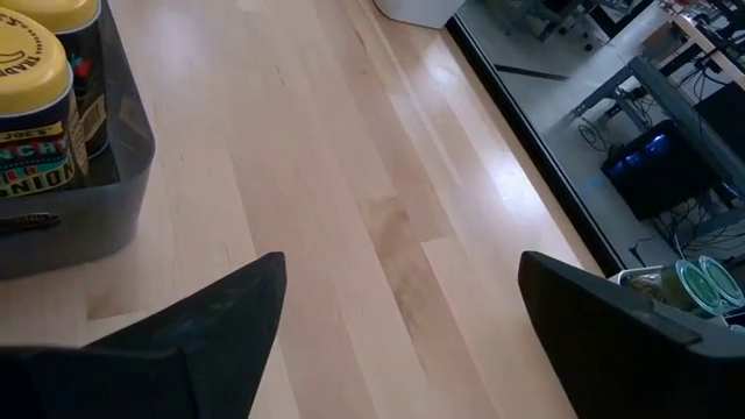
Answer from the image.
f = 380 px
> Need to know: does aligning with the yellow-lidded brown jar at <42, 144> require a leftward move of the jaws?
Yes.
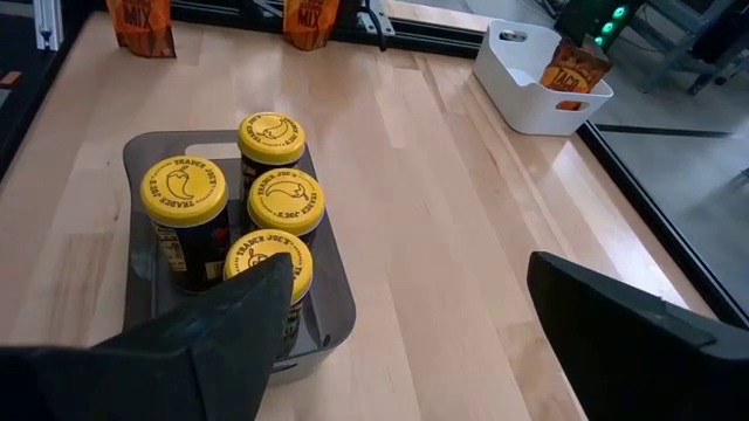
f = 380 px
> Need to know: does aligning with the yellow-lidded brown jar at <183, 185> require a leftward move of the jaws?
Yes.
